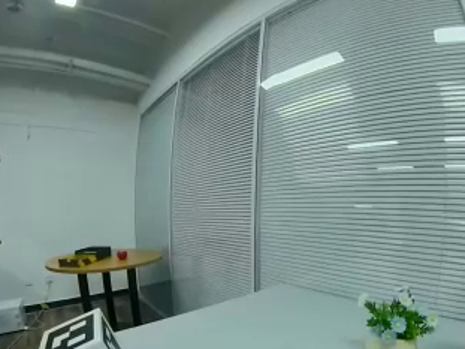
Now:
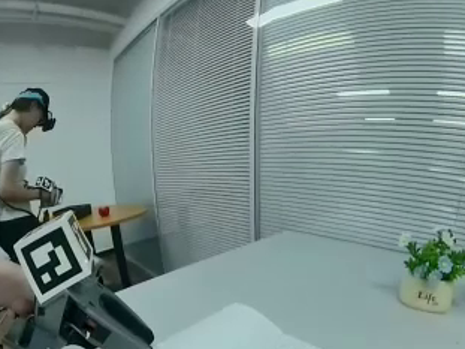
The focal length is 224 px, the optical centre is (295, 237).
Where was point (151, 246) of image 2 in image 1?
[164, 289]
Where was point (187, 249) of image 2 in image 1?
[196, 294]
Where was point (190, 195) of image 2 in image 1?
[202, 243]
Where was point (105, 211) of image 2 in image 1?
[123, 255]
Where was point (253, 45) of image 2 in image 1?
[255, 107]
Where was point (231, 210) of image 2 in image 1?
[236, 258]
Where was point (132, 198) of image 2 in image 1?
[150, 244]
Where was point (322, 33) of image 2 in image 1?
[311, 96]
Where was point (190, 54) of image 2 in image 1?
[203, 115]
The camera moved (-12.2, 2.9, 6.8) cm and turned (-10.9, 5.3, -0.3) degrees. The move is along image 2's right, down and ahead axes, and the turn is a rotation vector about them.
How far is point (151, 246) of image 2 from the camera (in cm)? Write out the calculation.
Same point in image 1: (164, 289)
Lens distortion: too large to triangulate
Estimated depth ≈ 201.1 cm
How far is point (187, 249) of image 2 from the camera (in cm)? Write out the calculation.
Same point in image 1: (196, 294)
Lens distortion: too large to triangulate
Estimated depth ≈ 165.7 cm
